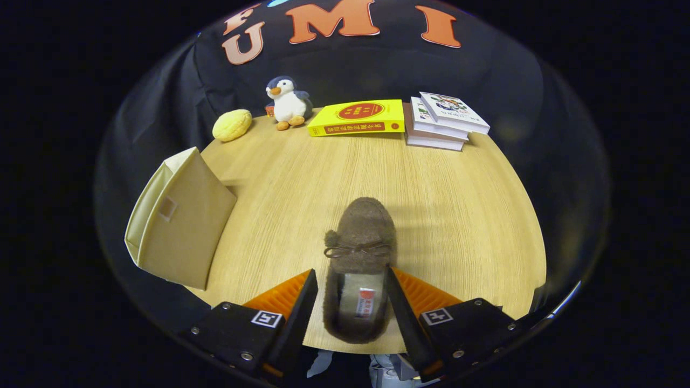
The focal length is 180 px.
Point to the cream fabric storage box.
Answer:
(180,226)

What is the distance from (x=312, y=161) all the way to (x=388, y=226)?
275mm

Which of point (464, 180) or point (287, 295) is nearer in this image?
point (287, 295)

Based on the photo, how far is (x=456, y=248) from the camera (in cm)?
23.9

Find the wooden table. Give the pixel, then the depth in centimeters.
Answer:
(458, 205), 28.9 centimeters

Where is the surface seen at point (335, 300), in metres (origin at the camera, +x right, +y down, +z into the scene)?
(-0.016, 0.111, 0.147)

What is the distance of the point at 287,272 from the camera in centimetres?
24.6

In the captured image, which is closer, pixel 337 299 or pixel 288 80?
pixel 337 299

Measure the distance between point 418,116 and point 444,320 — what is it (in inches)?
18.12

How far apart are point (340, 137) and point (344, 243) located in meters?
0.359

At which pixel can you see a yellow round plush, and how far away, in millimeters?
(232, 125), 501 millimeters

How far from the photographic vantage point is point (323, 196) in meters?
0.335

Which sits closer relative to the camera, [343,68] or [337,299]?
[337,299]

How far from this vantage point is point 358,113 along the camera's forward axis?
1.414ft

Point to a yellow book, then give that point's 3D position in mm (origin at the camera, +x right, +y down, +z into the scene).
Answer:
(358, 118), at (20, -241, 408)

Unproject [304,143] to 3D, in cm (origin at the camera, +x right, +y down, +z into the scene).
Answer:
(-12.9, -18.3, 45.6)

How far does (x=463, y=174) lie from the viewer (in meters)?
0.331

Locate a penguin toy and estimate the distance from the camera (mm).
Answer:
(288, 102), 470 mm

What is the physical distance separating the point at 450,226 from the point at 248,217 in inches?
15.34

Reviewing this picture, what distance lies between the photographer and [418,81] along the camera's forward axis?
1.610 feet

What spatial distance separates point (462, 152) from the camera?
37.3 cm

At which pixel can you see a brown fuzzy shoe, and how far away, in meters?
(360,237), 0.197 meters

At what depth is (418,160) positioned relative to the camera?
14.48 inches
